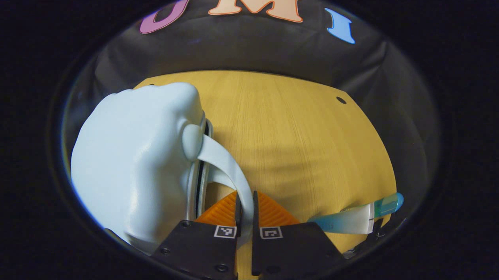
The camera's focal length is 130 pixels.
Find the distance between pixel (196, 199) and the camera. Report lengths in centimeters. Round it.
About 11 cm
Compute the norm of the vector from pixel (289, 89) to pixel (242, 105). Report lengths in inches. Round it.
About 8 in
